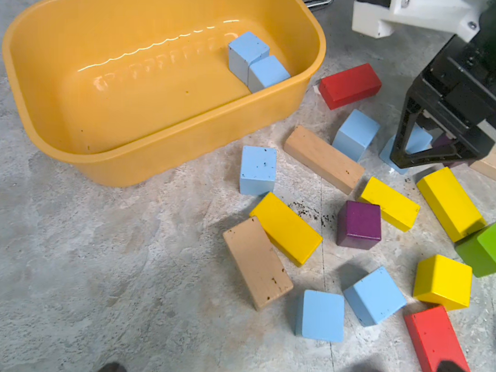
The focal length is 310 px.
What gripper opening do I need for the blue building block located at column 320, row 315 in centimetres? 3.3
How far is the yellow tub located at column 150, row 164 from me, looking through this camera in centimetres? 24.4
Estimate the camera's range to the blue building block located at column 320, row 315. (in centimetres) 21.7
